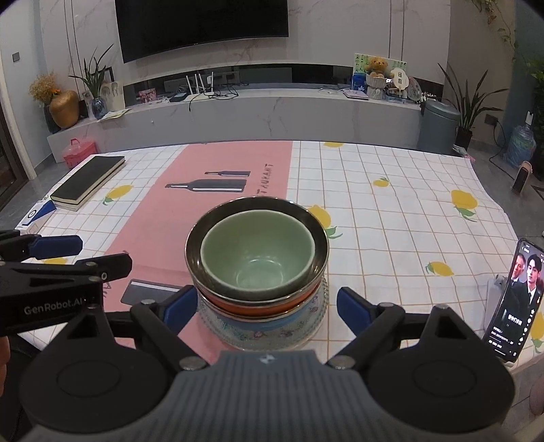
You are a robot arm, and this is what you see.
- How far does the camera sit from pixel 140,62, in meters?
- Around 1.410 metres.
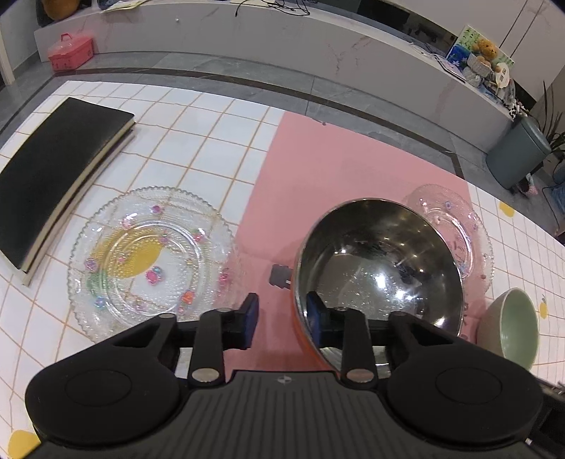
- How far does the camera sit from pixel 354,125, in meters?
- Around 0.958 metres.
